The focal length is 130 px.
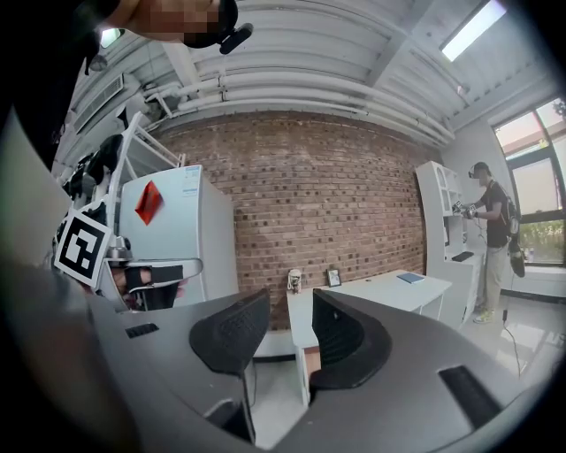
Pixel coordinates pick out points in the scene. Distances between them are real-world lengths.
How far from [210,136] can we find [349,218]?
5.219 ft

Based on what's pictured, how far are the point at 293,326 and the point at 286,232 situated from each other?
68.1cm

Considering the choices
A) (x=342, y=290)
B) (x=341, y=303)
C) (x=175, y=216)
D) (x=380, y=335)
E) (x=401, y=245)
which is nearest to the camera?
(x=380, y=335)

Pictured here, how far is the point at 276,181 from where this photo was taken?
111.2 cm

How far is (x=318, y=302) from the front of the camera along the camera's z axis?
9.3 centimetres

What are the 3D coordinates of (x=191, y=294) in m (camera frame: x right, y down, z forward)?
(-0.372, 0.264, 0.407)

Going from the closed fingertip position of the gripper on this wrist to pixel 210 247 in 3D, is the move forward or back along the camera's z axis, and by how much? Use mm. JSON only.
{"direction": "forward", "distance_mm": 437}

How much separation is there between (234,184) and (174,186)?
67.0 centimetres

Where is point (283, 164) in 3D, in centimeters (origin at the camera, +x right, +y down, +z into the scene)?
(-4.9, -54.6, 113.1)

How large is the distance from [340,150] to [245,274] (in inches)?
58.04

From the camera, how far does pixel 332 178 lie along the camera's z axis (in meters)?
1.166

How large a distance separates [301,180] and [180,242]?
99.6cm

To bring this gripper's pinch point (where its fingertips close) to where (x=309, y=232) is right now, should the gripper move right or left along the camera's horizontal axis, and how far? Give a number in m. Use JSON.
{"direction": "right", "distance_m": 0.184}

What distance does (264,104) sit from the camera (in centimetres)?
110.6

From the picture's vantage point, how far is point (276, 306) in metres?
1.027

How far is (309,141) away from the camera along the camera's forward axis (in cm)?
117.9

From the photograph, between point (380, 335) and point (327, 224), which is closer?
point (380, 335)

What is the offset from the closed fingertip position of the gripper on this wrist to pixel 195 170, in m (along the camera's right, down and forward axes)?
(-0.368, -0.274, 0.344)

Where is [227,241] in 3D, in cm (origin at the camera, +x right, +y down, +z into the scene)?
(-39.3, 10.4, 80.6)

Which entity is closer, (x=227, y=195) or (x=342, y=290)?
(x=342, y=290)

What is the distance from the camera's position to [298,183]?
3.707ft

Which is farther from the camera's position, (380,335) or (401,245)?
(401,245)

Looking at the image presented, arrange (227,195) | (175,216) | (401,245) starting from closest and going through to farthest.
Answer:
(175,216) → (227,195) → (401,245)

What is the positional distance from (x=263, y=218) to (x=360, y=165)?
1106 millimetres

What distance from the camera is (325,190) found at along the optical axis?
115.0 centimetres

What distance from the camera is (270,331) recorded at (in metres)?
1.003

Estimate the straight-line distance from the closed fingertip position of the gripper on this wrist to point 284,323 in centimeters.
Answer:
122.6
